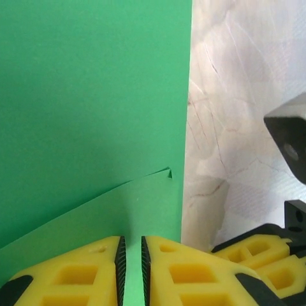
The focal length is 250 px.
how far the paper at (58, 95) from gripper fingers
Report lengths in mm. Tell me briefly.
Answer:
The paper at (58, 95) sits 60 millimeters from the gripper's fingertips.
